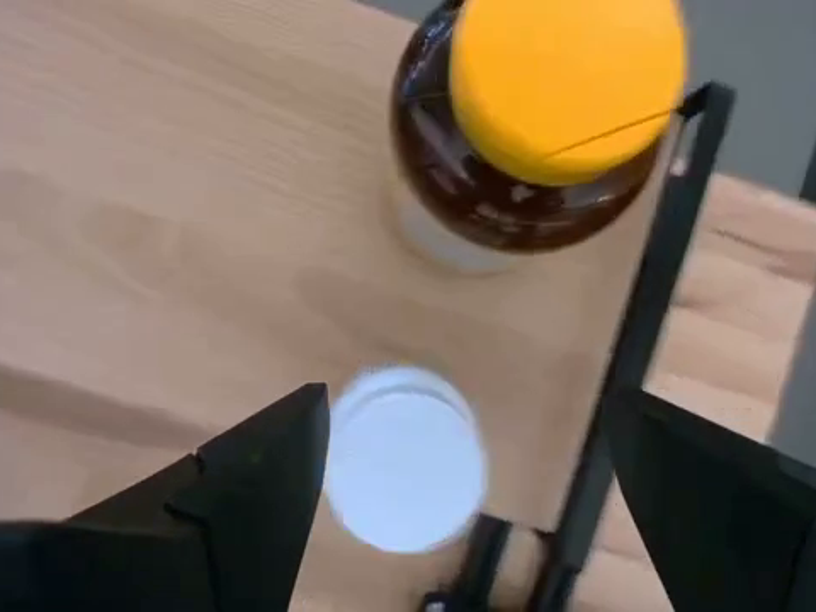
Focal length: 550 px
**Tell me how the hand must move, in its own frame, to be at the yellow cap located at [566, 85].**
16 millimeters to the right, 59 millimeters up and 12 millimeters forward.

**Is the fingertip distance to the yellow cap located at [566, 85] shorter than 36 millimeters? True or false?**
False.

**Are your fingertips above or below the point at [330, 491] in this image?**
Above.

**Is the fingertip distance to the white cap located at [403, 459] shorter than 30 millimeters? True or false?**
False.

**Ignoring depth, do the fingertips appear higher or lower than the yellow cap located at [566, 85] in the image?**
Lower.

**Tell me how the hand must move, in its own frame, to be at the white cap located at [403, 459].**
15 millimeters to the left, 38 millimeters down and 34 millimeters forward.

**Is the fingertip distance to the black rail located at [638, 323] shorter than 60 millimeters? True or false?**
False.

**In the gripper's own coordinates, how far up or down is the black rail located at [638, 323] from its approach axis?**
25 millimeters down.

